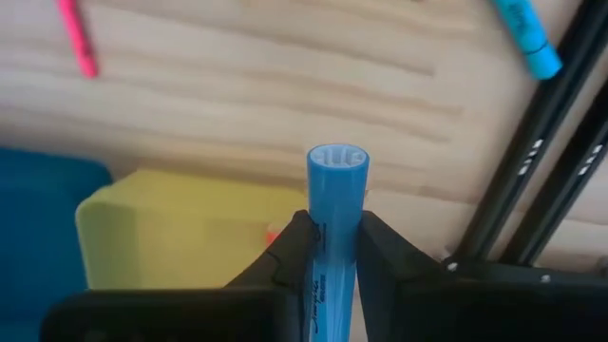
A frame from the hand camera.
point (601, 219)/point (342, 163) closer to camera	point (342, 163)
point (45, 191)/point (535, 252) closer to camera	point (45, 191)
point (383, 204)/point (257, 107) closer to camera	point (257, 107)
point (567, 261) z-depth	0.341 m
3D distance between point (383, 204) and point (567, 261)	0.230 m
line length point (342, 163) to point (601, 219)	0.386 m
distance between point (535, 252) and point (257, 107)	0.313 m
